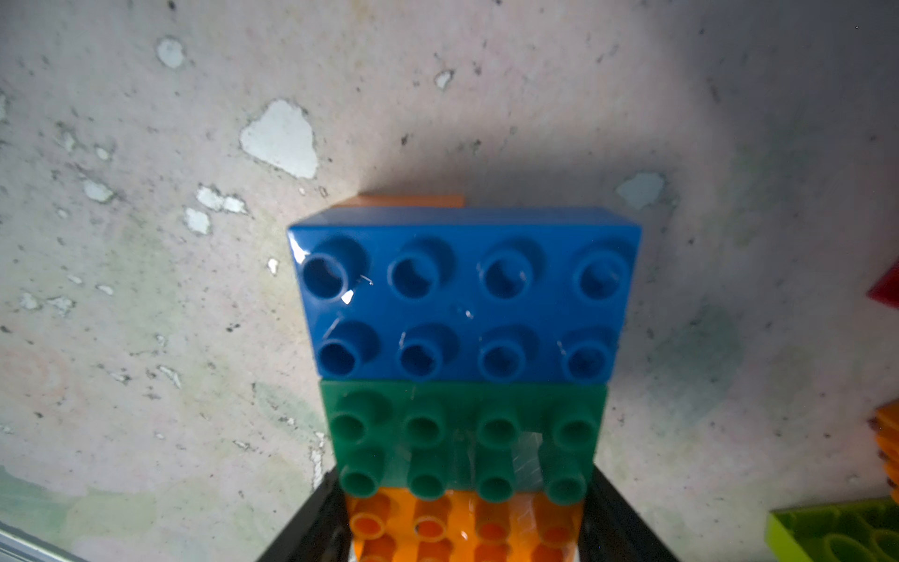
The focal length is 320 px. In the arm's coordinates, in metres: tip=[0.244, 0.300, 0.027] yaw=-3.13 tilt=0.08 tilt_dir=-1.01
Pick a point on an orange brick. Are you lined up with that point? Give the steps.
Orange brick: pixel (462, 530)
Spot straight below the gripper: (456, 470)
Offset right in the picture ≈ 0.002 m
Offset up in the picture ≈ -0.002 m
Picture right, in the arm's axes = (cos(yaw), sin(yaw)) = (cos(-3.13), sin(-3.13)) = (-1.000, -0.012)
Picture up, in the arm's axes = (-sin(yaw), cos(yaw)) = (0.012, -1.000)
Move = offset right * picture right + offset up * picture up = 0.002 * (-1.000, -0.012) + (-0.002) * (0.012, -1.000) = (-0.002, 0.002) m
Target = tip + move = (0.244, 0.300) + (-0.002, 0.002) = (0.242, 0.302) m
Distance to move = sqrt((-0.002)^2 + 0.002^2) = 0.003 m
Lined up (within 0.02 m)? 0.003 < 0.02, so yes
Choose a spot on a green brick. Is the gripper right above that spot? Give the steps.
Green brick: pixel (462, 433)
Spot straight below the gripper: (456, 470)
Offset right in the picture ≈ 0.001 m
Offset up in the picture ≈ 0.028 m
Picture right, in the arm's axes = (cos(yaw), sin(yaw)) = (cos(-3.13), sin(-3.13)) = (-1.000, -0.012)
Picture up, in the arm's axes = (-sin(yaw), cos(yaw)) = (0.012, -1.000)
Move = offset right * picture right + offset up * picture up = 0.001 * (-1.000, -0.012) + 0.028 * (0.012, -1.000) = (-0.001, -0.028) m
Target = tip + move = (0.244, 0.300) + (-0.001, -0.028) = (0.243, 0.272) m
Distance to move = sqrt((-0.001)^2 + (-0.028)^2) = 0.028 m
Lined up (within 0.02 m)? 0.028 >= 0.02, so no
